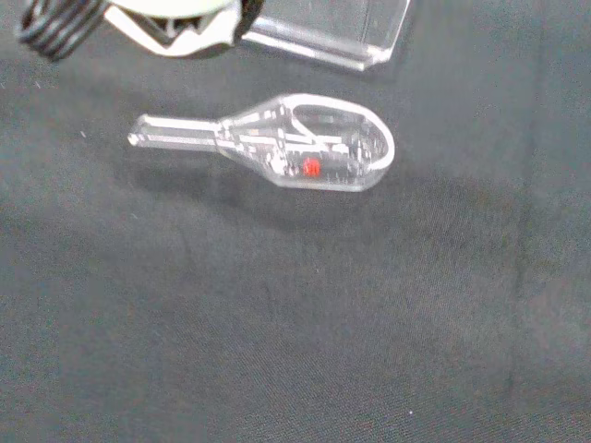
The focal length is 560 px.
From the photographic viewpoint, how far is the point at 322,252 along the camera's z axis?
21.9 cm

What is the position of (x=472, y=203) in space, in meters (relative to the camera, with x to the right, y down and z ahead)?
(0.074, -0.008, 0.241)

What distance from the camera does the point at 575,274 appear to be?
0.736 feet

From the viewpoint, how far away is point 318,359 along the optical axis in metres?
0.193

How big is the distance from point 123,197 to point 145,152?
26mm

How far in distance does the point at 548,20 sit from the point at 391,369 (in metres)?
0.244

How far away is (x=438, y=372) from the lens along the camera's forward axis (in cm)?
19.4

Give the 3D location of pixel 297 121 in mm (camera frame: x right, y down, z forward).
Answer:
(0, -41, 227)

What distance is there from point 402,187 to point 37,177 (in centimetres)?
14.9

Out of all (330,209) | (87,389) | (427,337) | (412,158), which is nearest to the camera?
(87,389)

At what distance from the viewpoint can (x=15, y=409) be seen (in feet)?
0.572

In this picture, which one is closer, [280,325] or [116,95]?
[280,325]

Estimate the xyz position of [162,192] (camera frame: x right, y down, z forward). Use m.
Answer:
(-0.055, -0.012, 0.229)

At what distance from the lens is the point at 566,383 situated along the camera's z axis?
0.196m

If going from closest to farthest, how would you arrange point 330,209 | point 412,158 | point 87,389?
point 87,389, point 330,209, point 412,158

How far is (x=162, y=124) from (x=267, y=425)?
12.3 cm

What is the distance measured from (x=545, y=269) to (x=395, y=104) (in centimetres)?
10.3

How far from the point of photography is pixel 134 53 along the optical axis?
0.277 metres

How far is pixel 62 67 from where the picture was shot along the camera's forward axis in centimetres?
26.6

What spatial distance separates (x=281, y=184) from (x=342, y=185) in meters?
0.025

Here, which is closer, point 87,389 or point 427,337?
point 87,389

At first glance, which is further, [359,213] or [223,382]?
[359,213]

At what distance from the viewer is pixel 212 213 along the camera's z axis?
0.738ft
